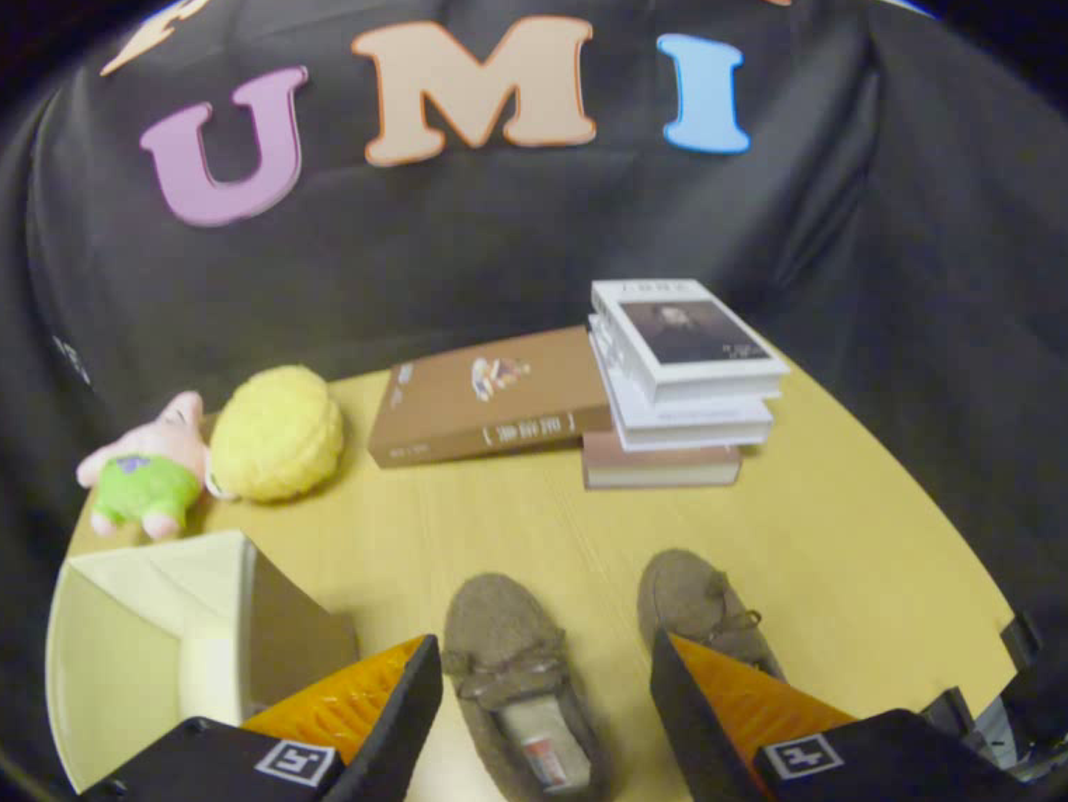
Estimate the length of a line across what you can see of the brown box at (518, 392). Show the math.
Real size: about 26.3 cm
Endpoints: (375, 421), (600, 377)
Size in pixels = sqrt((600 - 375)^2 + (421 - 377)^2) = 229 px
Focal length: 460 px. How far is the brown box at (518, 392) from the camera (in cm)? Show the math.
Distance from the camera = focal length * real size / size in pixels = 460 * 26.3 / 229 = 52.8 cm
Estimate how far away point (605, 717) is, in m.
0.292
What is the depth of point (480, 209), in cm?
61.3
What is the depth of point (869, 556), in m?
0.377
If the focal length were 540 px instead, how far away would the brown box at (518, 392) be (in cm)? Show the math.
Distance from the camera = focal length * real size / size in pixels = 540 * 26.3 / 229 = 62.0 cm
